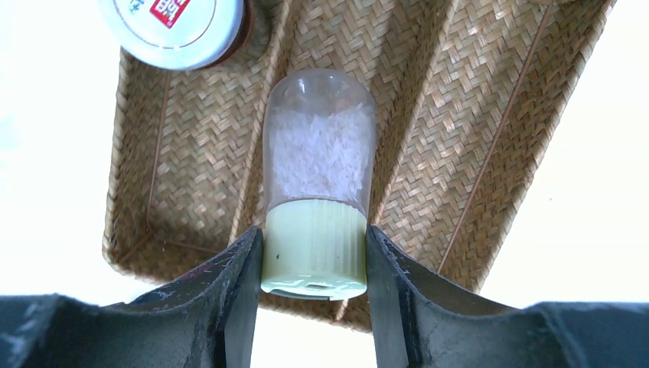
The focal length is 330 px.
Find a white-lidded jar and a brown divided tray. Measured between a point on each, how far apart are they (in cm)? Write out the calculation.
White-lidded jar: pixel (321, 110), depth ≈ 14.8 cm
Brown divided tray: pixel (467, 65), depth ≈ 24.1 cm
Offset in the image plane ≈ 11.9 cm
Depth offset = 24.1 - 14.8 = 9.3 cm
Total distance = √(offset in the image plane² + depth offset²) = √(11.9² + 9.3²) = 15.1 cm
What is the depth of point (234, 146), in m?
0.26
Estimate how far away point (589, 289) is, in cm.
29.9
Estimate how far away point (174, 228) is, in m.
0.28
